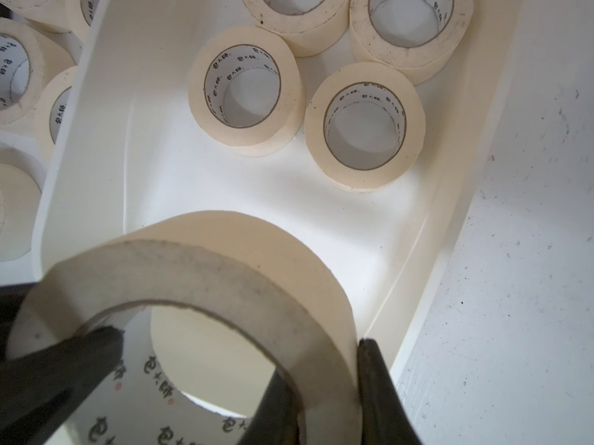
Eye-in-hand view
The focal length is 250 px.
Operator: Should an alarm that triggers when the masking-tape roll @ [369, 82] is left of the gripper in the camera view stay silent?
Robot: yes
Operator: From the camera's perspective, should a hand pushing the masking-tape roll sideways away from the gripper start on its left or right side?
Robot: left
